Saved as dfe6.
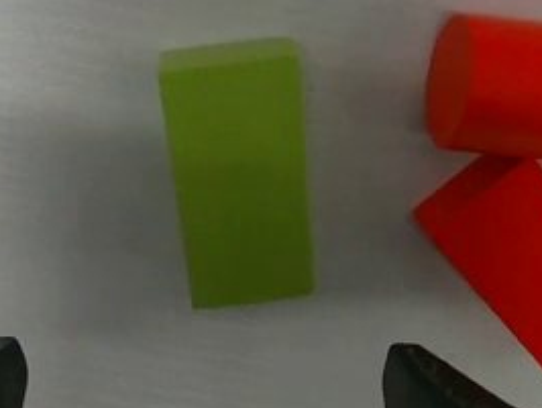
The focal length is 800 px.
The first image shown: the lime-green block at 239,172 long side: 53 millimeters
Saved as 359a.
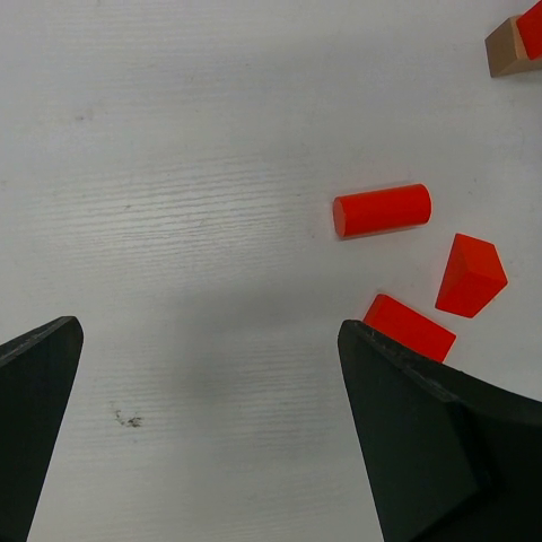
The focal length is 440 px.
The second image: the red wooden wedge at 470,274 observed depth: 246 millimeters
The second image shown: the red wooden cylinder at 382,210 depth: 246 millimeters
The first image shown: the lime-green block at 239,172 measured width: 25 millimeters
